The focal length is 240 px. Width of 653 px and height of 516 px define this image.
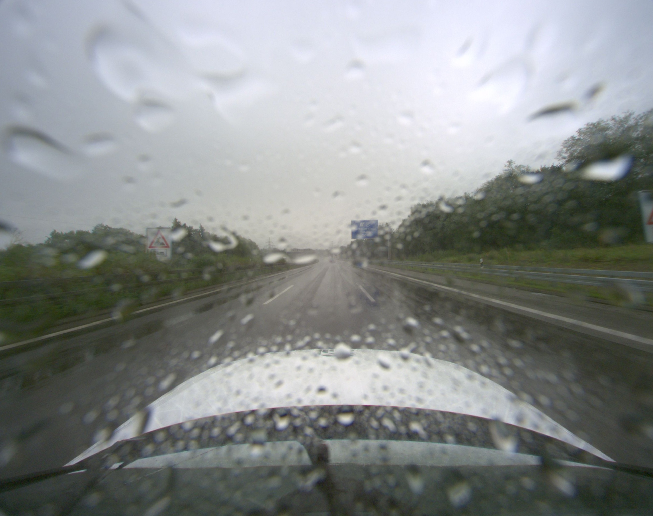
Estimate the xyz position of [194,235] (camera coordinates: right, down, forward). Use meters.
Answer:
(-7.20, -1.07, 12.84)

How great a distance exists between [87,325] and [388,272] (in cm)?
4598

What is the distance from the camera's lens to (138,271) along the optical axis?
10137mm

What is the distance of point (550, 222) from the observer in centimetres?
2864

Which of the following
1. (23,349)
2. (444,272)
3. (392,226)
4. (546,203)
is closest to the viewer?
(23,349)

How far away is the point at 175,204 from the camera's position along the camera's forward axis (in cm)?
1238

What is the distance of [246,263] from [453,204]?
149ft

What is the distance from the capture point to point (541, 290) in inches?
377

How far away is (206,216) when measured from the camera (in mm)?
12930

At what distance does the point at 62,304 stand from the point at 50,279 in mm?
750

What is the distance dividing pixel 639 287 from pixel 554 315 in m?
3.37

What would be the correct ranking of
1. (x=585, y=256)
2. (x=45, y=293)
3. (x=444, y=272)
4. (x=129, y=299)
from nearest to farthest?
1. (x=45, y=293)
2. (x=129, y=299)
3. (x=585, y=256)
4. (x=444, y=272)

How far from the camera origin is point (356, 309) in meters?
49.4

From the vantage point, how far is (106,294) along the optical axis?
8.05 meters

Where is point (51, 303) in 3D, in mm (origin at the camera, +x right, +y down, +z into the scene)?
(-7288, 1200, 6375)

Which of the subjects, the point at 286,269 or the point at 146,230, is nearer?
the point at 146,230

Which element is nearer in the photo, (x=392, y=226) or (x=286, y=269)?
(x=286, y=269)

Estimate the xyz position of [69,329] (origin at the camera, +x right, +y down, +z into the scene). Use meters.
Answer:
(-6.15, 1.70, 5.75)

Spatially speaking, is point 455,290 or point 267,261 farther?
point 267,261

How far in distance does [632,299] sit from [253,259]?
78.3ft

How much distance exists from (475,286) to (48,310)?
50.3 ft

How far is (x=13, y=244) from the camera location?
6235mm

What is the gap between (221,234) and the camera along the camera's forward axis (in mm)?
13387
